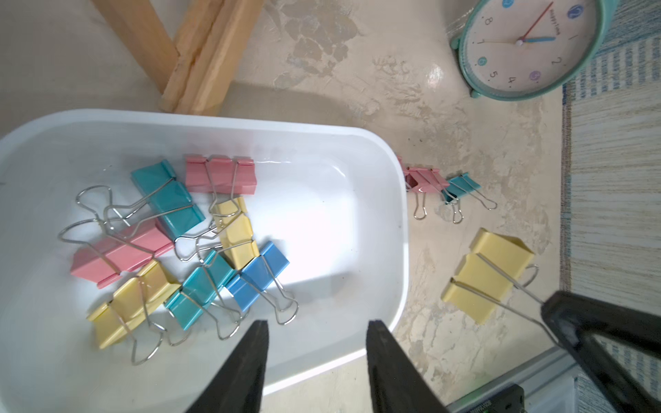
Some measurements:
**Relative to the gripper, is the blue binder clip at pixel column 249, row 286 on the left side?**
yes

**Is my hand over to the right of the yellow clip at pixel column 159, row 286?**
yes

